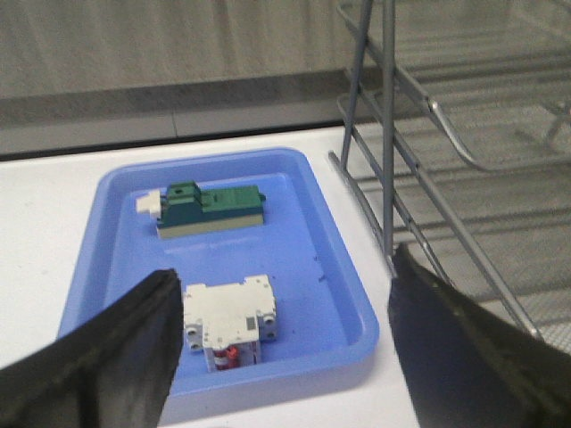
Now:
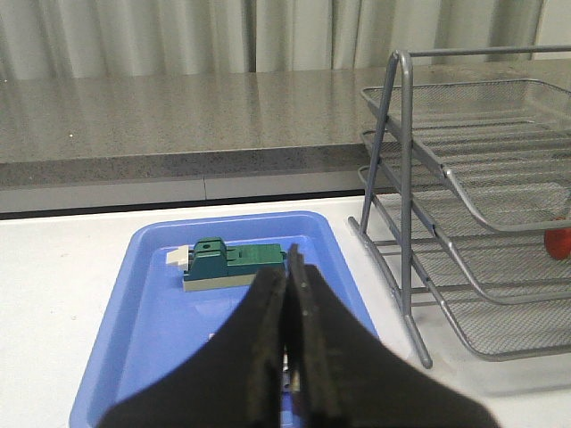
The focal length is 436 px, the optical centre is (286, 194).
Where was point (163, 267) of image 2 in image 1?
[135, 215]
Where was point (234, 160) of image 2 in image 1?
[203, 93]
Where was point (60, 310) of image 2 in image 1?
[29, 264]
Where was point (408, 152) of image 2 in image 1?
[391, 86]
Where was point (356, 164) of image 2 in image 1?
[335, 92]
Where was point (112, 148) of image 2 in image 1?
[67, 83]
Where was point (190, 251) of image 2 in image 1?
[162, 197]
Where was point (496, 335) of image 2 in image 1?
[476, 271]
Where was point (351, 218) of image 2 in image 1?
[331, 153]
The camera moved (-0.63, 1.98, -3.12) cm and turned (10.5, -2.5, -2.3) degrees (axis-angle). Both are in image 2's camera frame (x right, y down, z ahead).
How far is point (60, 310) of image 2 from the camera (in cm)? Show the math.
In image 1: (29, 264)
Lens distortion: small
Without the rotation = (29, 264) rotated by (-10.5, 2.5, 2.3) degrees = (39, 336)
Parallax in y = 336 - 310 = 26 px
Pixels from centre = 336 - 194 = 142 px
Depth = (focal length × move down - pixels from centre × move ahead) / parallax = (436 × 1.98 - 142 × (-3.12)) / 26 = (863.28 - (-443.04)) / 26 = 1306.32 / 26 = 50.2 cm
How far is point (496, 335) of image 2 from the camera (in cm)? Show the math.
In image 1: (476, 271)
Lens distortion: small
Without the rotation = (476, 271) rotated by (-10.5, 2.5, 2.3) degrees = (505, 369)
Parallax in y = 369 - 335 = 34 px
Pixels from centre = 369 - 194 = 175 px
Depth = (focal length × move down - pixels from centre × move ahead) / parallax = (436 × 1.98 - 175 × (-3.12)) / 34 = (863.28 - (-546)) / 34 = 1409.28 / 34 = 41.4 cm
